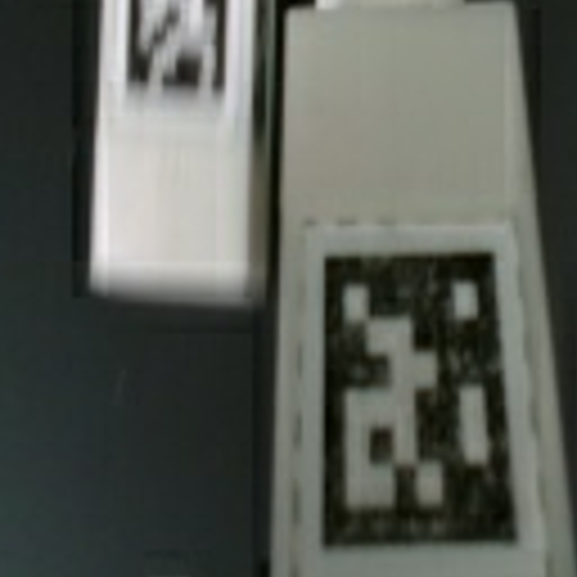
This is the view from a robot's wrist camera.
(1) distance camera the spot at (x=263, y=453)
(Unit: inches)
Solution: 6.9
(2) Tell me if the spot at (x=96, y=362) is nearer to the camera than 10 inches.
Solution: yes
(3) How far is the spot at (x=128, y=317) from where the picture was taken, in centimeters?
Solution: 17.9
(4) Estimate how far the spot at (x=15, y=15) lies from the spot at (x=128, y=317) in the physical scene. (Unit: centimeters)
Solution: 5.0
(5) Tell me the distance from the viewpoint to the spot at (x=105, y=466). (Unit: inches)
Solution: 7.0
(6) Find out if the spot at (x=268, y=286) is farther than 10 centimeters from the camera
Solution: yes
